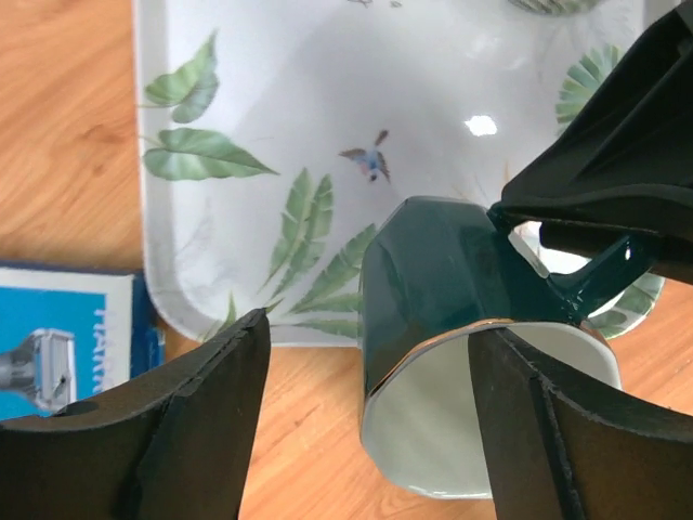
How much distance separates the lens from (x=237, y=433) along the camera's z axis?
112 millimetres

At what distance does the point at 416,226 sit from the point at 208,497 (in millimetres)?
120

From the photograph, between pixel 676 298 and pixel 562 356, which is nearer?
pixel 562 356

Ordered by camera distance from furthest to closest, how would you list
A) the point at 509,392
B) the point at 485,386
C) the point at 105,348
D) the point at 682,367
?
the point at 682,367 → the point at 105,348 → the point at 485,386 → the point at 509,392

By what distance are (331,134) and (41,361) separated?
0.209 metres

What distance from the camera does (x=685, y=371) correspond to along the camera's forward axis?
289mm

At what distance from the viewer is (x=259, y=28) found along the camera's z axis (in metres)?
0.276

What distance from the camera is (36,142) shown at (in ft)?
0.957

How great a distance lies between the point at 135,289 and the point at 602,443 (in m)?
0.254

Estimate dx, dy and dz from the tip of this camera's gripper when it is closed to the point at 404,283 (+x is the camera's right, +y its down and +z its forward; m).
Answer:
(0.013, -0.011, 0.010)

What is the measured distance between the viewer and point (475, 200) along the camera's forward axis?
0.919ft

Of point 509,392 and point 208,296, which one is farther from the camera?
point 208,296

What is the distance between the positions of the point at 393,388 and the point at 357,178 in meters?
0.160

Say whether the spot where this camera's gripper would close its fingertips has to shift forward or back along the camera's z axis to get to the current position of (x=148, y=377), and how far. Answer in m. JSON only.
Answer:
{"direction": "back", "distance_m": 0.057}

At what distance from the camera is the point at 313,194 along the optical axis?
0.283 m

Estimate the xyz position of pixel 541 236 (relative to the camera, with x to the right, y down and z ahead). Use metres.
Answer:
(0.076, -0.009, 0.177)

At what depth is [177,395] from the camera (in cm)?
8.1

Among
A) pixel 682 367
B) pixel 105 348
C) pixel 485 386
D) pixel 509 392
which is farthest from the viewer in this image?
pixel 682 367

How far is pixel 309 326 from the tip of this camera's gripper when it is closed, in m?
0.142

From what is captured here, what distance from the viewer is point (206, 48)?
27.8cm

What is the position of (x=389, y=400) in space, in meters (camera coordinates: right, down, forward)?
(0.014, 0.045, 0.150)

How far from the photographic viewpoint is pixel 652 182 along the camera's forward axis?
0.379ft

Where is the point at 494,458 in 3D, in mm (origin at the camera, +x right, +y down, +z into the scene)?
(38, 51, 117)

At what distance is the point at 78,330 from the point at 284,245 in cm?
12.3

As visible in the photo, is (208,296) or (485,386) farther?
(208,296)

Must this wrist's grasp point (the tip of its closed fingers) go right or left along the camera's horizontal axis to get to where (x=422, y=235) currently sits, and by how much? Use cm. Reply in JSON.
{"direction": "right", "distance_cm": 2.1}

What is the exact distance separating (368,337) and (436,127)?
16.7 centimetres
